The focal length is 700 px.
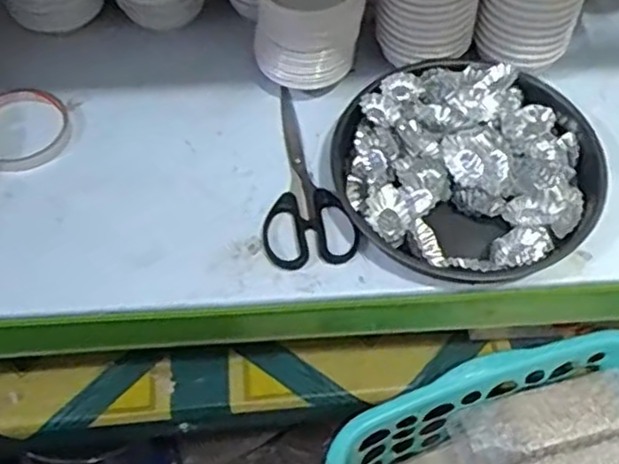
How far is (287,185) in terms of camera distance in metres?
0.580

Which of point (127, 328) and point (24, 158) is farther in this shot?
point (24, 158)

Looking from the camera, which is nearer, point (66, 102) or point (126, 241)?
point (126, 241)

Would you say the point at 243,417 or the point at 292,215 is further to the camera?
the point at 243,417

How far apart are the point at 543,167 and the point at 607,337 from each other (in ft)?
0.531

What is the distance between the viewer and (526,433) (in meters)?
0.570

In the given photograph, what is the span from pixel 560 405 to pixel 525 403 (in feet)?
0.094

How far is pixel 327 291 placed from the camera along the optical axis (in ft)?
1.734

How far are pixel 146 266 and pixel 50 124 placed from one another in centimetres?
16.9

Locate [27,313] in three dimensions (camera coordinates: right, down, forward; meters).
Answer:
(-0.205, 0.059, 0.518)

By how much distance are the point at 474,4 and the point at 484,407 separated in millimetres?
345

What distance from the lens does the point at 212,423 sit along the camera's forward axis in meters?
0.631

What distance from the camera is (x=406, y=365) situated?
0.643m

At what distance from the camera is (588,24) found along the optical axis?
0.686 m

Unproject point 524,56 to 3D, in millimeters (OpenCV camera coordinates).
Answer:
(194, -158, 618)

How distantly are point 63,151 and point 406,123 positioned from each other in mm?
292

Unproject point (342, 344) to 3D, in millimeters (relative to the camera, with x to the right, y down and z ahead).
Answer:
(31, 105, 649)

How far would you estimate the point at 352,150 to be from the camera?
22.94 inches

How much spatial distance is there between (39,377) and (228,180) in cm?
24.8

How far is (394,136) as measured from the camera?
58.0 cm

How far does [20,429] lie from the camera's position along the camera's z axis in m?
0.616
